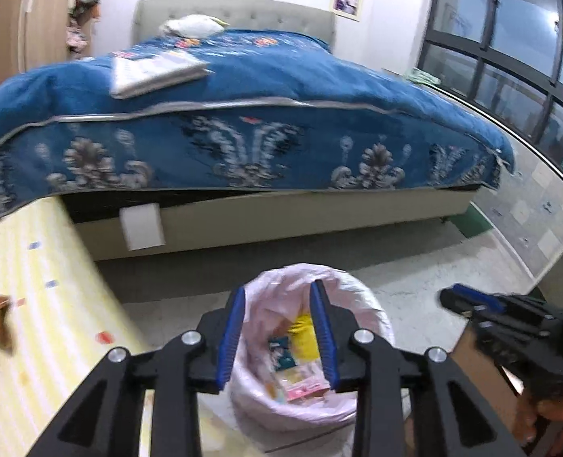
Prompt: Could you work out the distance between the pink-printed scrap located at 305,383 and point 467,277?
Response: around 88.8 centimetres

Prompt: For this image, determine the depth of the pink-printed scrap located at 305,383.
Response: around 44.8 centimetres

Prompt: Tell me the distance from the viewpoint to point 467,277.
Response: around 86.7 centimetres

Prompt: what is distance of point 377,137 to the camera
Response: around 48.6 centimetres

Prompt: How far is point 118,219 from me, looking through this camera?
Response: around 44.0 centimetres

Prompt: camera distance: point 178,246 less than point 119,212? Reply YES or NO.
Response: NO

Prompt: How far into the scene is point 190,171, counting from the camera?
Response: around 41.6 centimetres

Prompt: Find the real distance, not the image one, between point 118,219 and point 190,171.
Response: around 19.7 centimetres

